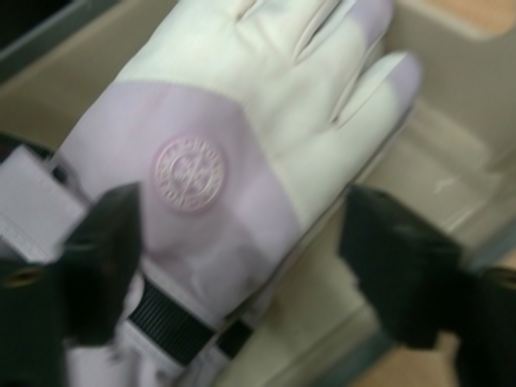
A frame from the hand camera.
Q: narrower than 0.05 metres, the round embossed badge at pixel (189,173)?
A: yes
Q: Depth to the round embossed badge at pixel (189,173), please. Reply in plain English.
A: 0.132 metres or so.
